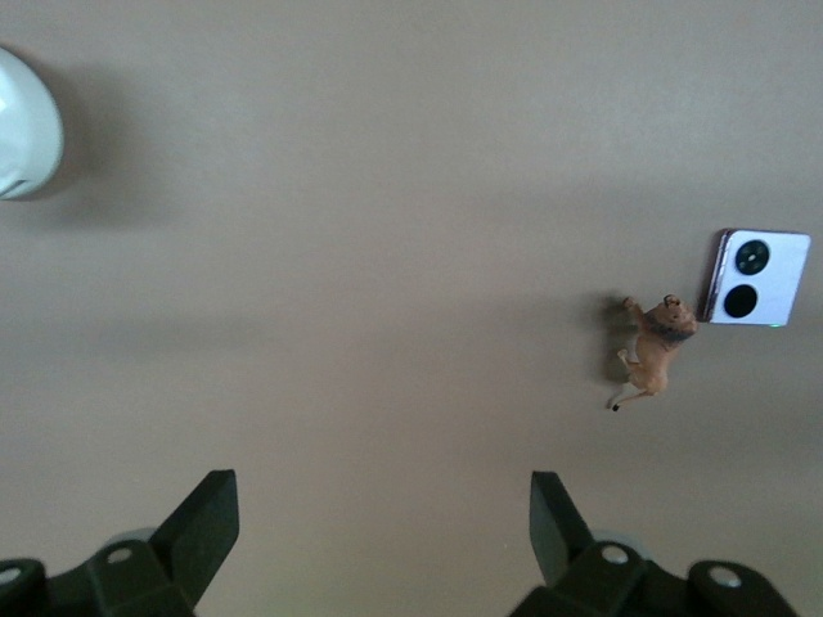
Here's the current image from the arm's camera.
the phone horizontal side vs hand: right
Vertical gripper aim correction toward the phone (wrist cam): up
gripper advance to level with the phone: 27.8cm
